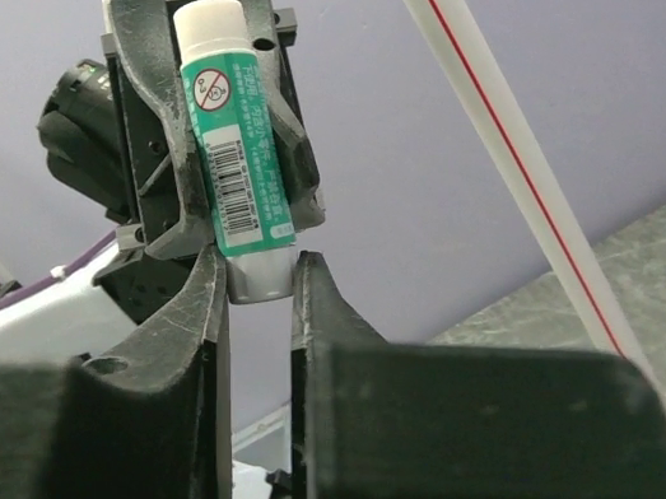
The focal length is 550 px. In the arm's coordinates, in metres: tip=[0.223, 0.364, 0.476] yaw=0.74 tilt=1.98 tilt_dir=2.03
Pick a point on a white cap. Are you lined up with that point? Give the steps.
White cap: pixel (208, 21)
Going straight down, the gripper lands at: (274, 262)
Error right in the picture: about 0.019 m, ignoring height (the point only appears left of the landing spot because of the viewpoint)
Error up in the picture: about 0.012 m
Picture right, in the arm's axes = (cos(yaw), sin(yaw)) = (cos(0.74), sin(0.74)) = (0.738, 0.674)
Picture up, in the arm's axes = (-sin(yaw), cos(yaw)) = (-0.674, 0.738)
Move = error right * picture right + error up * picture up = 0.019 * (0.738, 0.674) + 0.012 * (-0.674, 0.738) = (0.006, 0.022) m
Goal = tip + move = (0.223, 0.364) + (0.006, 0.022) = (0.229, 0.386) m
Length of the move = sqrt(0.006^2 + 0.022^2) = 0.023 m
Lined up (within 0.02 m)? 0.023 >= 0.02, so no
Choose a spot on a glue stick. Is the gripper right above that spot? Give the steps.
Glue stick: pixel (219, 63)
Going straight down, the gripper lands at: (274, 262)
Error right in the picture: about 0.017 m, ignoring height (the point only appears left of the landing spot because of the viewpoint)
Error up in the picture: about 0.004 m
Picture right, in the arm's axes = (cos(yaw), sin(yaw)) = (cos(0.74), sin(0.74)) = (0.738, 0.674)
Picture up, in the arm's axes = (-sin(yaw), cos(yaw)) = (-0.674, 0.738)
Move = error right * picture right + error up * picture up = 0.017 * (0.738, 0.674) + 0.004 * (-0.674, 0.738) = (0.010, 0.014) m
Goal = tip + move = (0.223, 0.364) + (0.010, 0.014) = (0.233, 0.378) m
Length of the move = sqrt(0.010^2 + 0.014^2) = 0.017 m
Lined up (within 0.02 m)? 0.017 < 0.02, so yes
